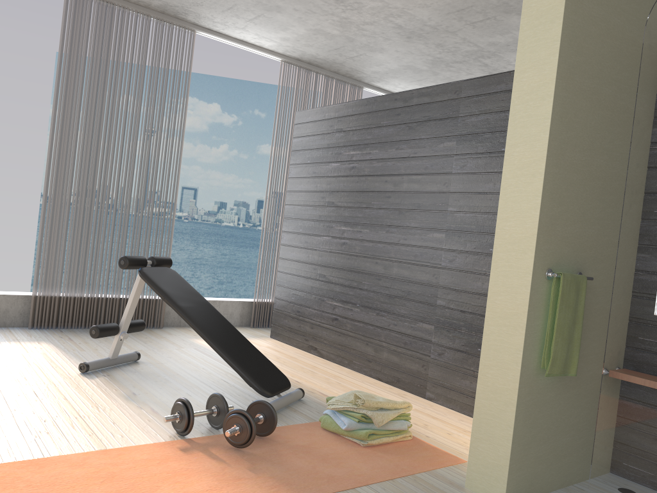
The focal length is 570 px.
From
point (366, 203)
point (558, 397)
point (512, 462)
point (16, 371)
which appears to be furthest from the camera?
point (366, 203)

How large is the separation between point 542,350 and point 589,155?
87cm

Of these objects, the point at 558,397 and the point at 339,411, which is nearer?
the point at 558,397

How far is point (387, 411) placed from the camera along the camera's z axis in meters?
2.92

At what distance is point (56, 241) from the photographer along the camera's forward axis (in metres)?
4.60

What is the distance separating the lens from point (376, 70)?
19.2 feet

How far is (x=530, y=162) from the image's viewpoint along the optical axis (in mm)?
2324

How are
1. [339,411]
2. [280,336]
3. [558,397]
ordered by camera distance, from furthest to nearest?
[280,336], [339,411], [558,397]

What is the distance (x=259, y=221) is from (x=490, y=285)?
32.3m

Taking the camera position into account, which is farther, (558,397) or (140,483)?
(558,397)

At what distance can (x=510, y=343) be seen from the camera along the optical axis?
233cm

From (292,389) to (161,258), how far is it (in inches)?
47.5

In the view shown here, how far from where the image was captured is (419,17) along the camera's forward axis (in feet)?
14.4

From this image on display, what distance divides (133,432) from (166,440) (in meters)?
0.18

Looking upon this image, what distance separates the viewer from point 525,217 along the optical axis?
7.61 feet

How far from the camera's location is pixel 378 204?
4.33 meters

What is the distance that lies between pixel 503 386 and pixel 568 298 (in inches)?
17.7

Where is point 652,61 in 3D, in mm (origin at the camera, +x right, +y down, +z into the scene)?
(1142, -649, 2003)

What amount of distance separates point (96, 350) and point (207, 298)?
1.64m

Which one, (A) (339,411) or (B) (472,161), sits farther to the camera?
(B) (472,161)

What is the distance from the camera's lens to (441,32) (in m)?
4.63

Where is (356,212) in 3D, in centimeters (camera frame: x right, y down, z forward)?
(22, -27, 453)

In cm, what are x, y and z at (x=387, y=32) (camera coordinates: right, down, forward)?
(50, -179, 477)
